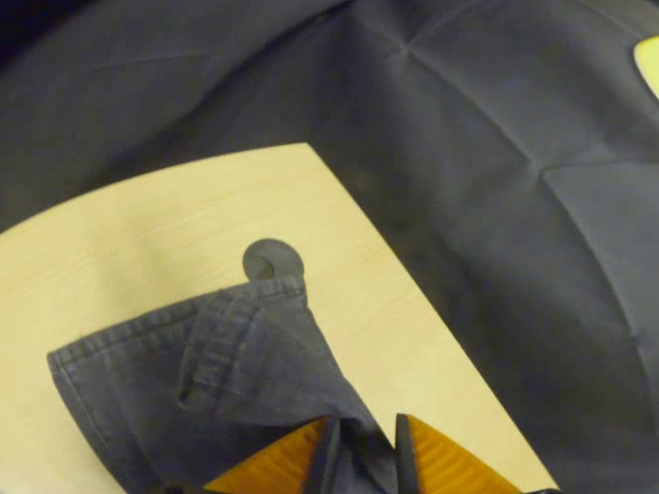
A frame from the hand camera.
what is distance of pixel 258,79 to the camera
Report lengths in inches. approximately 30.3 in
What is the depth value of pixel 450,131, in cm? approximately 48.9 cm
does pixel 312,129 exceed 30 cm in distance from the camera yes
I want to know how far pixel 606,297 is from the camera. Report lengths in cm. approximately 33.6 cm
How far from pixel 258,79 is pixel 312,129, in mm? approximately 278 mm
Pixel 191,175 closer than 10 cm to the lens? no
